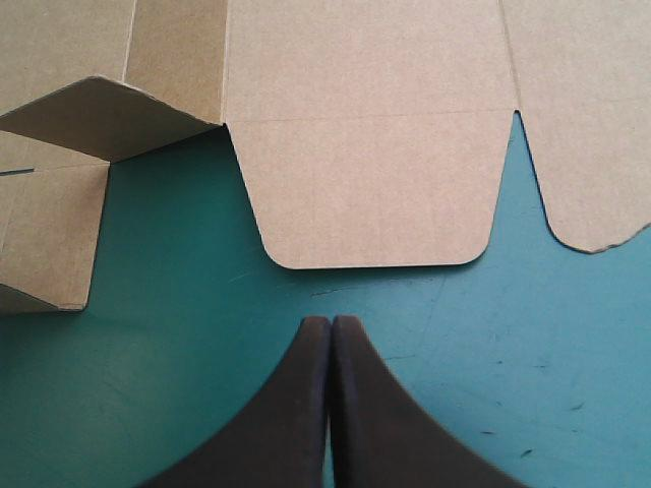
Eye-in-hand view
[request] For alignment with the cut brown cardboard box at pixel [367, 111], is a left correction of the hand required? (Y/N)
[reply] N.
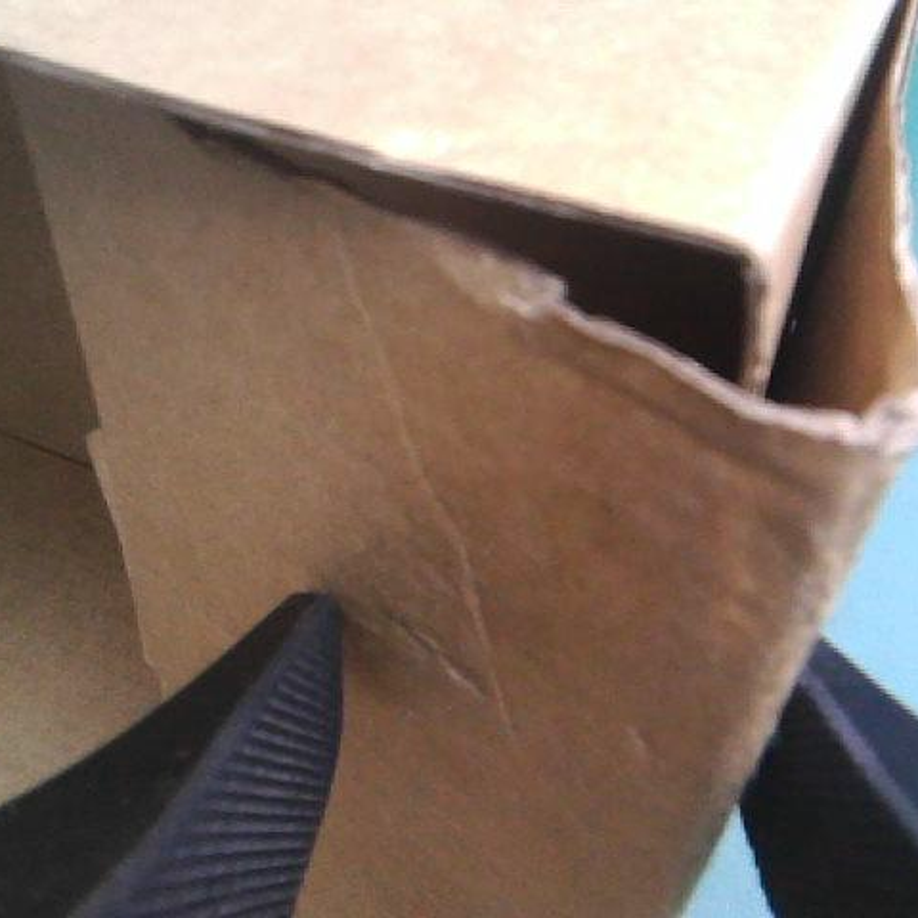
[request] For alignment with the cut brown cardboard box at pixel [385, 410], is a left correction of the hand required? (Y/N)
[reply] Y.
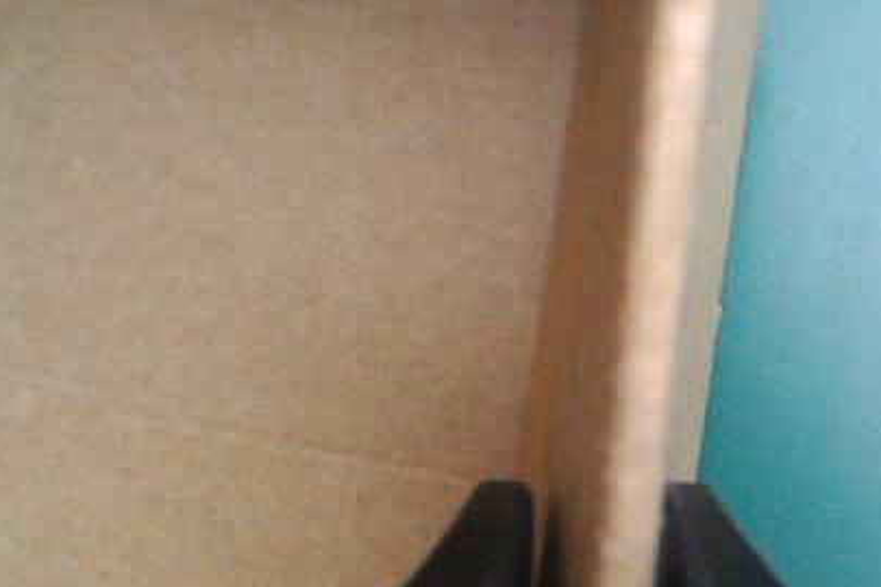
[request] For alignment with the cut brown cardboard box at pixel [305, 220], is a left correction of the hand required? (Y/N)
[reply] Y.
